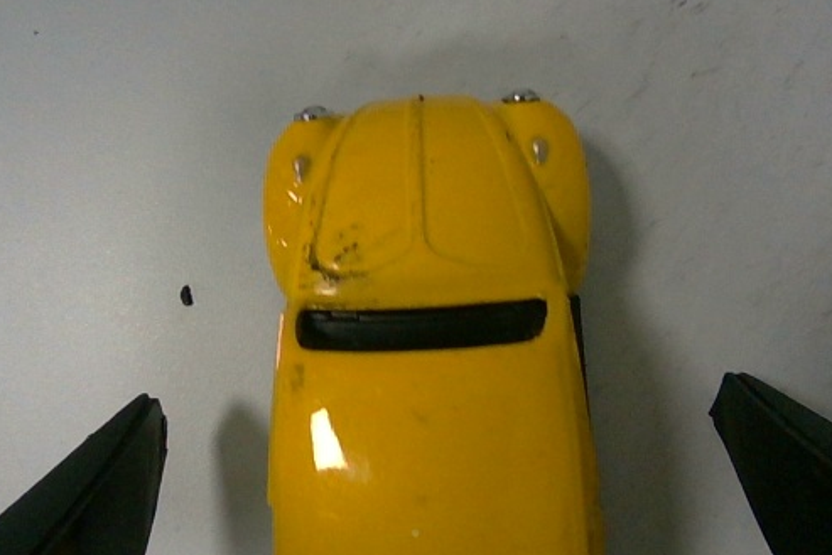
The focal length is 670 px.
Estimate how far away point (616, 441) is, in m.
0.107
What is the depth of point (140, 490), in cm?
8.6
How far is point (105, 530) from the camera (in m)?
0.078
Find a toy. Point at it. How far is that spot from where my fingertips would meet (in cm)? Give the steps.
Where the fingertips would meet: at (411, 402), depth ≈ 10.0 cm
Toy: at (426, 378), depth ≈ 8.0 cm
Forward = object depth − fingertip depth = 8.0 − 10.0 = -2.0 cm
Right of the fingertips ≈ 0.0 cm
Down from the fingertips ≈ -0.7 cm
Total distance = √(forward² + right² + down²) = √((-2.0)² + 0.0² + (-0.7)²) = 2.1 cm
